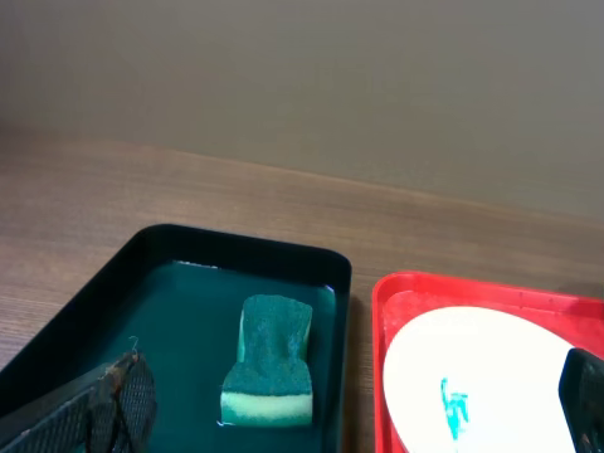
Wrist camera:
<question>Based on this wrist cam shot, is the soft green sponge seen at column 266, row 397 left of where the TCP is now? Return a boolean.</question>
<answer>True</answer>
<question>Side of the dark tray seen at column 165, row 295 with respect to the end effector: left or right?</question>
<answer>left</answer>
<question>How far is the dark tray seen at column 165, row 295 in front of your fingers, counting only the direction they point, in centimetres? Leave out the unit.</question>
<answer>20.8</answer>
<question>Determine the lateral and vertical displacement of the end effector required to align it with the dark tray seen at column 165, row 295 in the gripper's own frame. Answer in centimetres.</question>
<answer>left 16.0, then down 12.7</answer>
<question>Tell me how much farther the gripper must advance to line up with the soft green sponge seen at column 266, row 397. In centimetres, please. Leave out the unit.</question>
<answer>10.3</answer>
